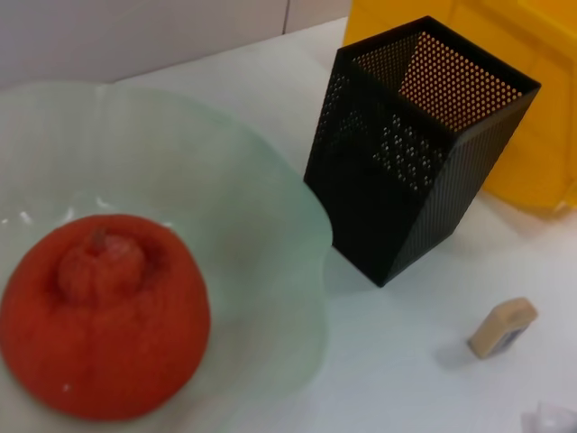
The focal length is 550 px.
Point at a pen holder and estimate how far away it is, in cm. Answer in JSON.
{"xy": [437, 140], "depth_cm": 23.1}
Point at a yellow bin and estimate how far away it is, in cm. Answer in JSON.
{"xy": [532, 33], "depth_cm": 29.2}
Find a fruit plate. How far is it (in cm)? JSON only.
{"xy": [88, 149], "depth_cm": 29.3}
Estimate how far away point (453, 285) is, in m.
0.308
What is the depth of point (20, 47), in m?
0.329
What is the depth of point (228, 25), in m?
0.419
